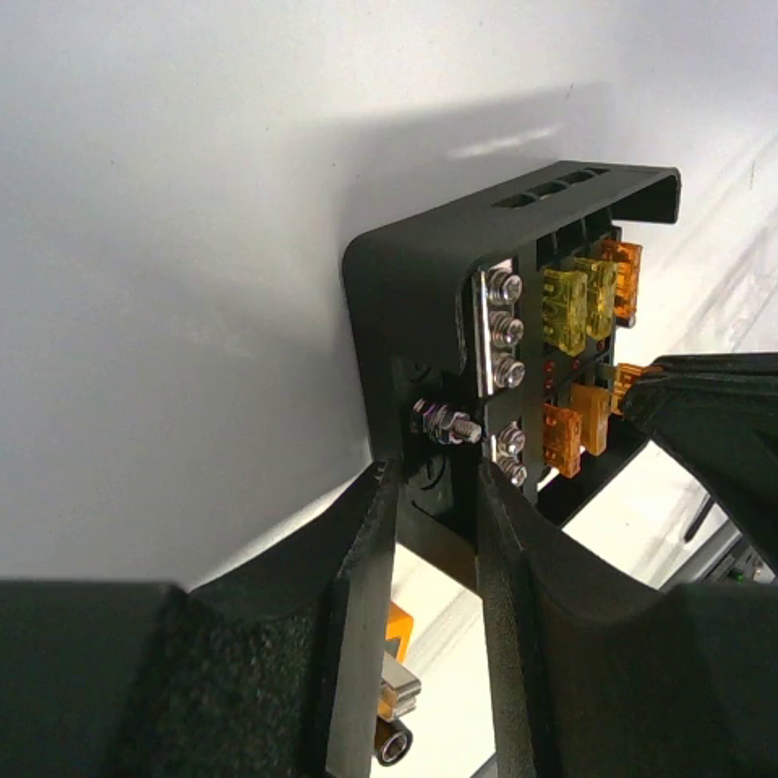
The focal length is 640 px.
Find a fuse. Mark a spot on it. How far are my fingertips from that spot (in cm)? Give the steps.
Where the fingertips would meet: at (410, 468), depth ~ 15.0 cm
Fuse: at (563, 284), depth ~ 13.6 cm
Ahead = object depth - fingertip depth = 13.6 - 15.0 = -1.4 cm
Right of the fingertips ~ 3.3 cm
Down from the fingertips ~ -4.1 cm
Total distance = sqrt(ahead**2 + right**2 + down**2) = sqrt((-1.4)**2 + 3.3**2 + (-4.1)**2) = 5.4 cm
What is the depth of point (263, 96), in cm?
10.4
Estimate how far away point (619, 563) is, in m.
0.309
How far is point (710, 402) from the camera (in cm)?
14.7
